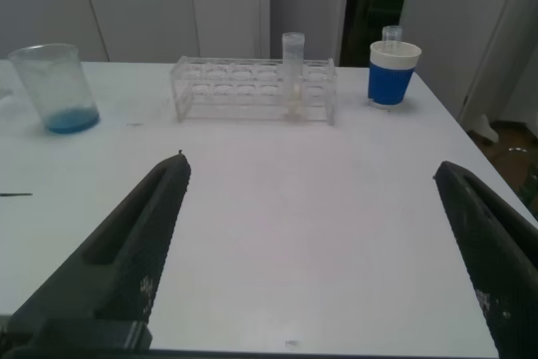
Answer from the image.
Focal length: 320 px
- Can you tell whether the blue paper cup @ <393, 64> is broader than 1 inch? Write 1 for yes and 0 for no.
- 1
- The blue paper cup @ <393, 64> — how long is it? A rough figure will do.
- 4 inches.
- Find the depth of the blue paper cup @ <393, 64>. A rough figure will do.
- 19 inches.
